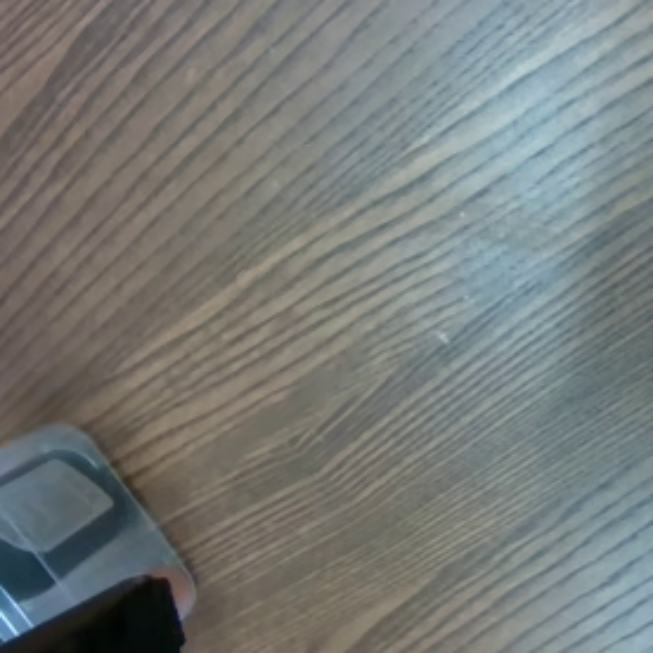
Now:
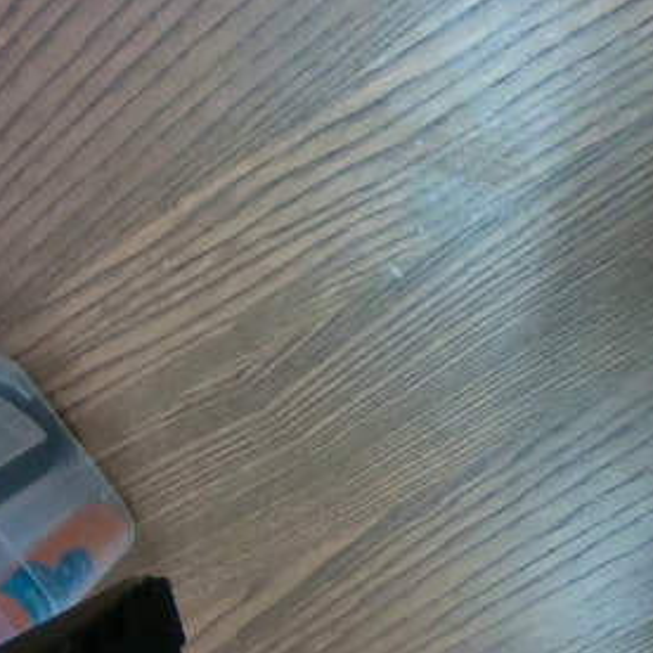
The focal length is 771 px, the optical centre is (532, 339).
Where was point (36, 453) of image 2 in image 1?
[104, 520]
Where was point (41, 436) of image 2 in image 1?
[108, 503]
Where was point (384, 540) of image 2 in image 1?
[436, 599]
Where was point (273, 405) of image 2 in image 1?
[327, 469]
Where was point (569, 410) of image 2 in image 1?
[615, 467]
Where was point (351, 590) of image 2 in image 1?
[405, 649]
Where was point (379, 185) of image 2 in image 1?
[426, 256]
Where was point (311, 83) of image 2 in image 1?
[359, 163]
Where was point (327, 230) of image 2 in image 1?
[377, 300]
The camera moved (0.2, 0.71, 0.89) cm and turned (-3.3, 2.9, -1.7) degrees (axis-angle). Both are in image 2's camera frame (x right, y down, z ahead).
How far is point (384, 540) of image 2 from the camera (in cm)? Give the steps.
Match in image 1: (436, 599)
Lens distortion: small
With the camera's turn undone = (436, 599) rotated by (3.3, -2.9, 1.7) degrees = (391, 549)
Disparity in y = 549 - 540 = 9 px, too small to triangulate
Estimated depth ≈ 36.2 cm
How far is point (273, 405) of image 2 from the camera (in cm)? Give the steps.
Match in image 1: (327, 469)
Lens distortion: small
With the camera's turn undone = (327, 469) rotated by (3.3, -2.9, 1.7) degrees = (283, 419)
Disparity in y = 419 - 405 = 14 px
Pixels from centre = 419 - 339 = 80 px
Depth = (focal length × move down - pixels from centre × move ahead) / disparity = (771 × 0.71 - 80 × 0.89) / 14 = (547.41 - 71.2) / 14 = 476.21 / 14 = 34.0 cm
